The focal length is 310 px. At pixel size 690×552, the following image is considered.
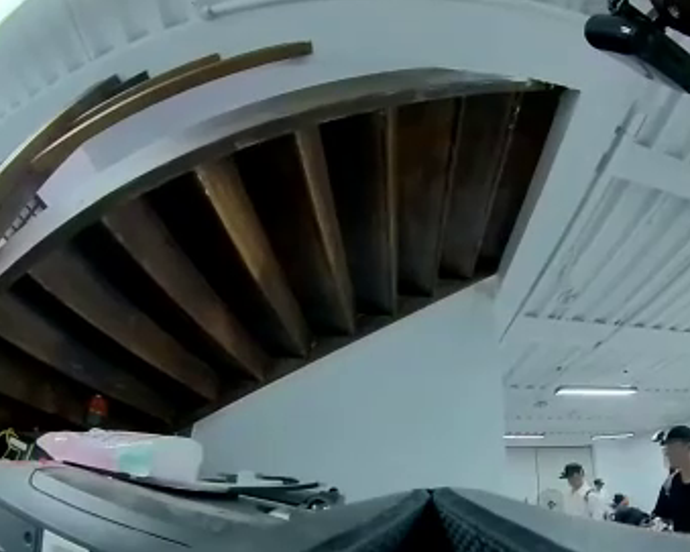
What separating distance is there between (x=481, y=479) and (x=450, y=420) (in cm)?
37.1

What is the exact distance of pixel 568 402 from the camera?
136.68 inches

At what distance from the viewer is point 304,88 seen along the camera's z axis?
1.070 m

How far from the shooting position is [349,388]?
65.91 inches

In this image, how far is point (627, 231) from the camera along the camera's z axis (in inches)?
58.14

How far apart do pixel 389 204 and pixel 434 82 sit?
0.462 m

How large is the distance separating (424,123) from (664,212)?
5.459 ft

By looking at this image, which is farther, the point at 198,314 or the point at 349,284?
the point at 349,284

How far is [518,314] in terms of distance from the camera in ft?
6.740

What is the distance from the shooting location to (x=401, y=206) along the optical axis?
1348 millimetres

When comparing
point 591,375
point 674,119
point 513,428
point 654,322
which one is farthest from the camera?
point 513,428

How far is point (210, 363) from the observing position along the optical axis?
59.90 inches

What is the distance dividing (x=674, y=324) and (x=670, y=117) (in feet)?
7.946

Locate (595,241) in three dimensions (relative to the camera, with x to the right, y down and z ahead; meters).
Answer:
(1.615, -0.306, 1.625)

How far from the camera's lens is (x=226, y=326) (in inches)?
52.39

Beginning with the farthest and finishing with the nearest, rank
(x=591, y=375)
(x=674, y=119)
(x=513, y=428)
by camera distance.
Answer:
(x=513, y=428) > (x=591, y=375) > (x=674, y=119)

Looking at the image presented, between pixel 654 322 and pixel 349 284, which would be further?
pixel 654 322

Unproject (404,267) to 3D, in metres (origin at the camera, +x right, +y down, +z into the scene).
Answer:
(0.316, -0.049, 1.666)

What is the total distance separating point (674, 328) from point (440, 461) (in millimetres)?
3029

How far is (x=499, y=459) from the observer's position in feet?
4.350

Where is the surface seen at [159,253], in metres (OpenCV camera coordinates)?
(-0.588, -0.086, 0.966)

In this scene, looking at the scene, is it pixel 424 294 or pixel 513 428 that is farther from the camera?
pixel 513 428

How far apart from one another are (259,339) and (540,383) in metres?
3.855
